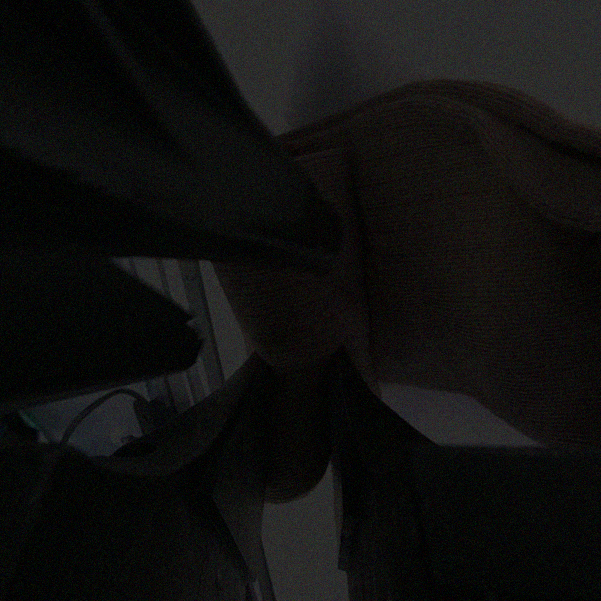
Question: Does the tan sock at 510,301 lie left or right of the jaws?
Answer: Right.

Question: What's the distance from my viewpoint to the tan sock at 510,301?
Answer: About 10.6 cm.

